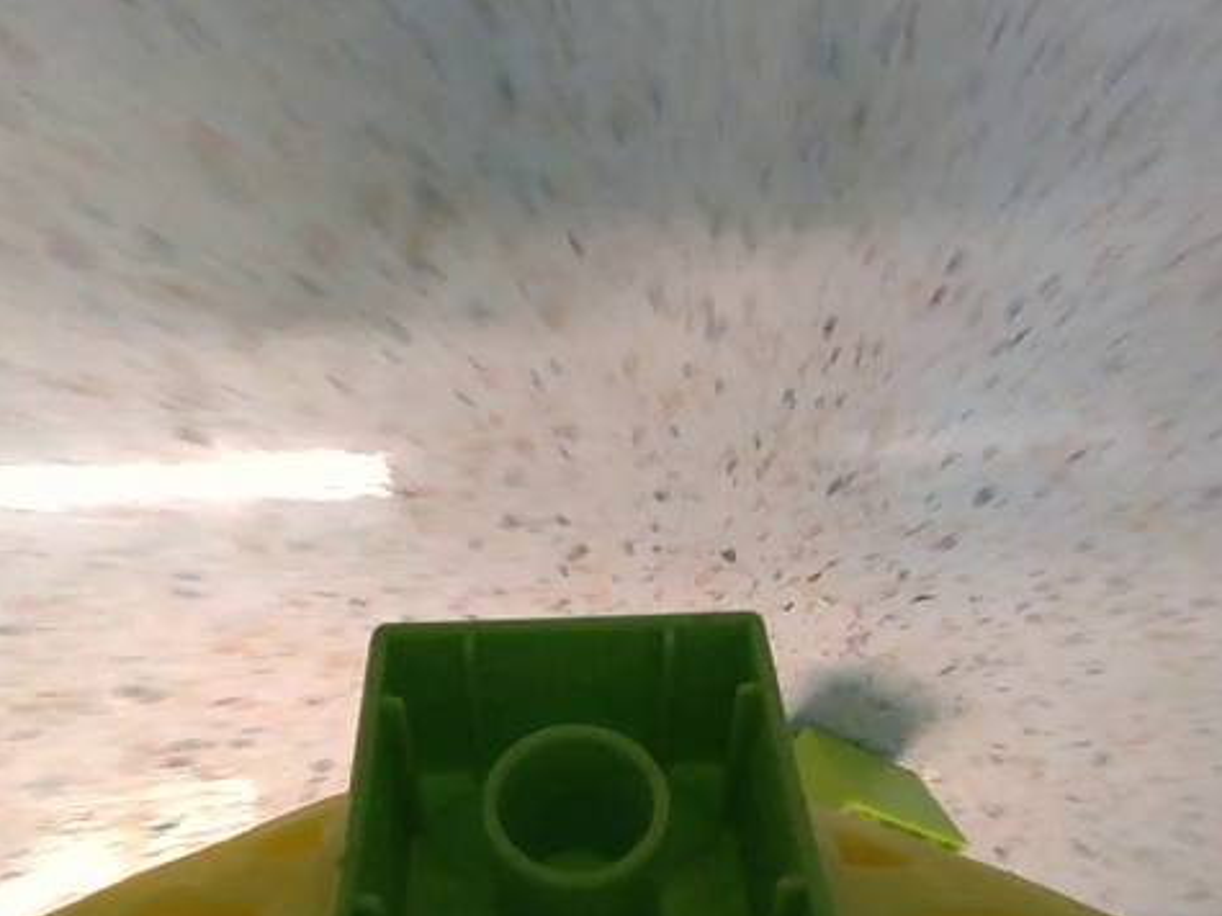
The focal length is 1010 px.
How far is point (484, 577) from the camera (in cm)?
15.5
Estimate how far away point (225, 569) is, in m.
0.144
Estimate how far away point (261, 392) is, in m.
0.132
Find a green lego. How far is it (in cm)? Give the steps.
Pixel: (585, 901)
Edge pixels: (343, 861), (819, 861)
Size in pixels = 819 − 343 = 476 px
Real size ≈ 3.2 cm
Distance from the camera = focal length × real size ÷ size in pixels = 1010 × 3.2 ÷ 476 = 6.8 cm
